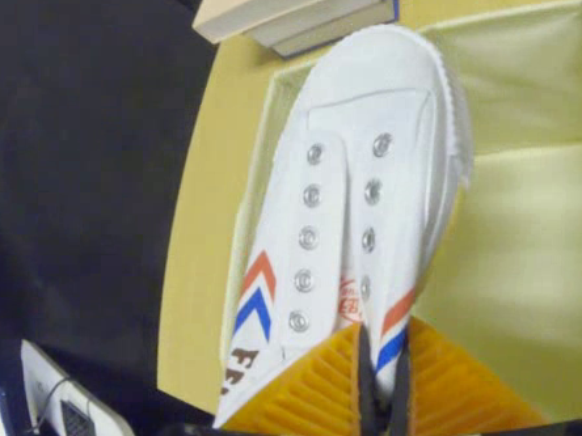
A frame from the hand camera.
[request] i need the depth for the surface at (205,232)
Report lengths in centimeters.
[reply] ~51 centimeters
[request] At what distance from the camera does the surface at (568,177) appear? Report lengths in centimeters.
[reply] ~25 centimeters
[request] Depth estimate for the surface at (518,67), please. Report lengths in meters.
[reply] ~0.18 meters
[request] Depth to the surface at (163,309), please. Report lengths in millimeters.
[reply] ~521 millimeters
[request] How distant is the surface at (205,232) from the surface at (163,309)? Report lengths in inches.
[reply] ~5 inches
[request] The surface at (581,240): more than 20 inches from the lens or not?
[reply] no
